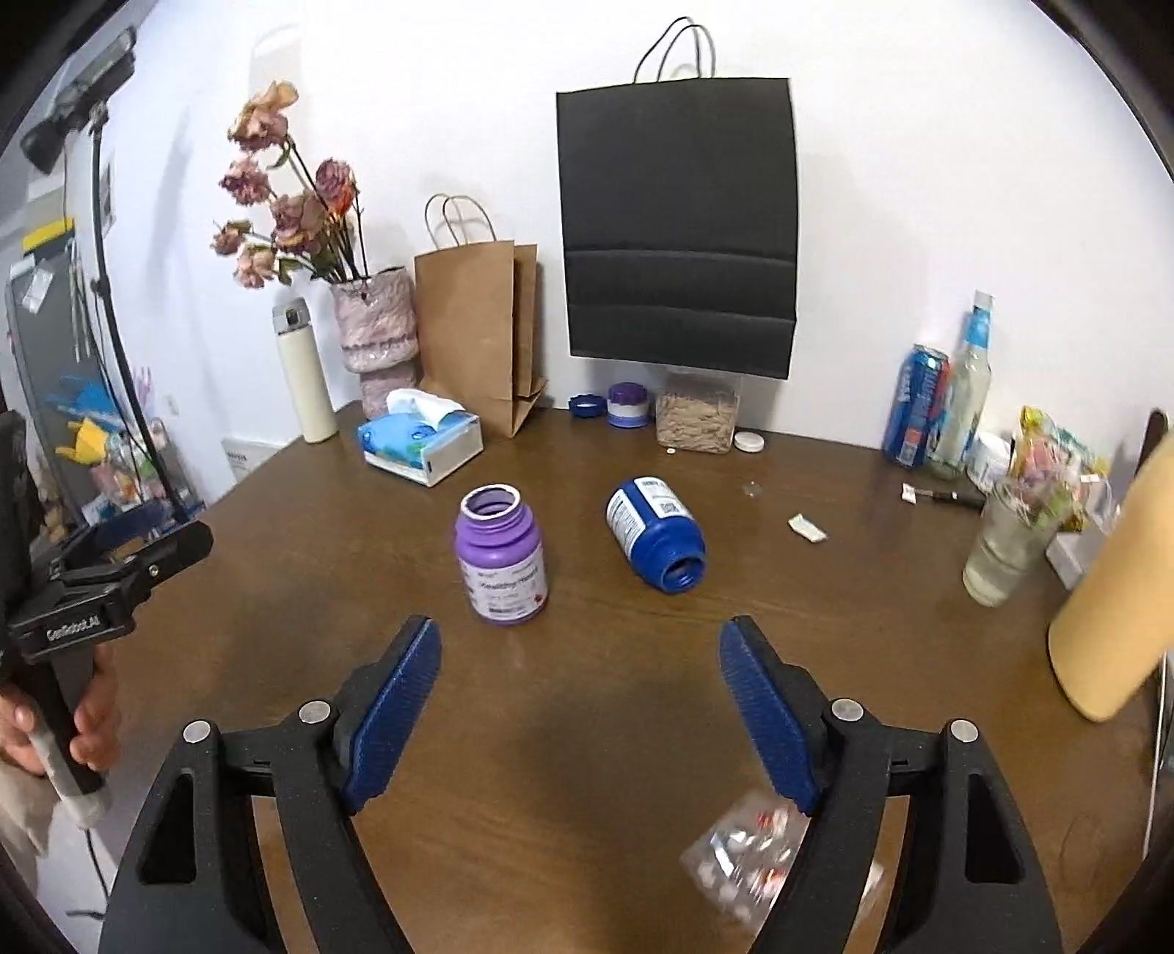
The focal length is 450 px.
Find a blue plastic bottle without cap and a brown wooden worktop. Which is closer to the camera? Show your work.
Blue plastic bottle without cap: at (655, 533), depth ≈ 34.4 cm
Brown wooden worktop: at (588, 734), depth ≈ 26.1 cm
Comparison: 26.1 < 34.4
Answer: brown wooden worktop
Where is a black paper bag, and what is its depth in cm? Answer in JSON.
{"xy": [679, 235], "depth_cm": 38.2}
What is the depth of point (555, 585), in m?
0.375
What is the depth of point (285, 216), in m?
0.396
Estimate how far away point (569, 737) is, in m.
0.261
